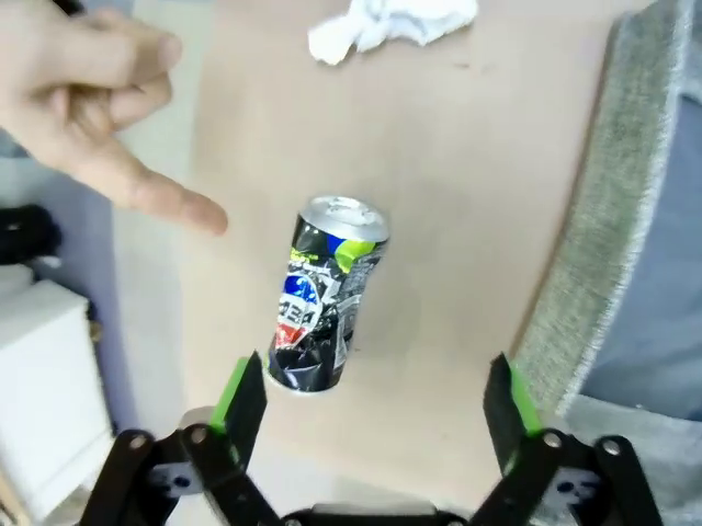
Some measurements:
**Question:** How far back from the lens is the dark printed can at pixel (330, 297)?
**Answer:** 21.5 cm

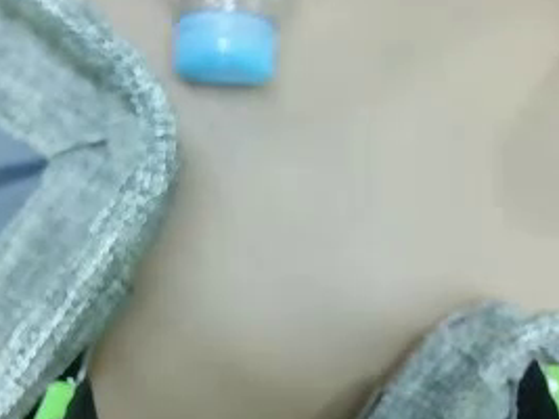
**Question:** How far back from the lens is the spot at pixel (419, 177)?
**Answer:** 26.0 cm

